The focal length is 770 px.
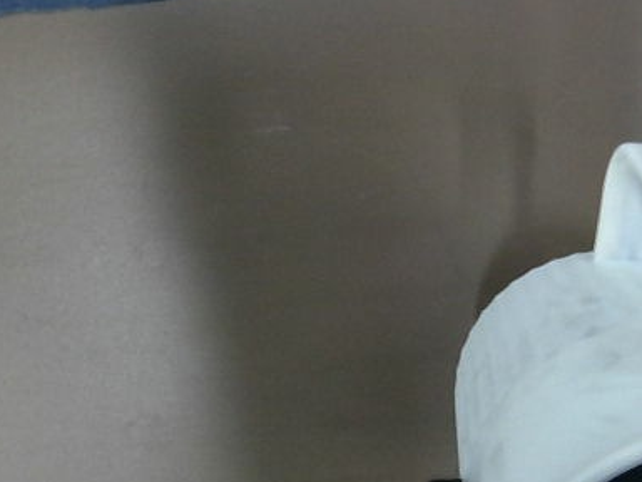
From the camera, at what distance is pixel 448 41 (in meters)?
0.188

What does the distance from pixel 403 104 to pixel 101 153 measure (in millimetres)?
79

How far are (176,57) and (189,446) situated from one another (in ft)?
0.358

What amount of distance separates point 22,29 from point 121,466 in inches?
4.86

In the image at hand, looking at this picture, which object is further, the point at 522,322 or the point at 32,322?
the point at 32,322

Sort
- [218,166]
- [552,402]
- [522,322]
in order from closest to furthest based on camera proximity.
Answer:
[552,402]
[522,322]
[218,166]

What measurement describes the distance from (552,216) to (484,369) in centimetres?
4.7

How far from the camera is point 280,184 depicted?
203mm

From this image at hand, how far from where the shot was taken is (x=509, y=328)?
17.7cm

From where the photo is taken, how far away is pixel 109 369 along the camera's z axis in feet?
0.736

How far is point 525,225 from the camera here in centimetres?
19.8

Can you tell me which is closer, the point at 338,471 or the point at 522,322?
the point at 522,322

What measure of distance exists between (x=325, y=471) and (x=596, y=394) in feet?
0.373

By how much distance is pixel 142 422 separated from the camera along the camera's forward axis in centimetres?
22.8

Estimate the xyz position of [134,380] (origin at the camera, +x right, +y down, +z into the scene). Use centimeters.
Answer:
(-5.3, 4.0, 22.4)

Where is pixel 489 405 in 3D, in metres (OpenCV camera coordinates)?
(0.035, 0.034, 0.158)

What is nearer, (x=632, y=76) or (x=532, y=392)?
(x=532, y=392)

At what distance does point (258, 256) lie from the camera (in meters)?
0.209

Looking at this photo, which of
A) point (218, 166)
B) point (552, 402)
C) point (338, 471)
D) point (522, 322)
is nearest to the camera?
point (552, 402)

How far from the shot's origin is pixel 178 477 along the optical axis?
0.231m

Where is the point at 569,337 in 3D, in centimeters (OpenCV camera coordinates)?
(5.0, 1.9, 15.2)

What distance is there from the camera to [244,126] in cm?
20.0
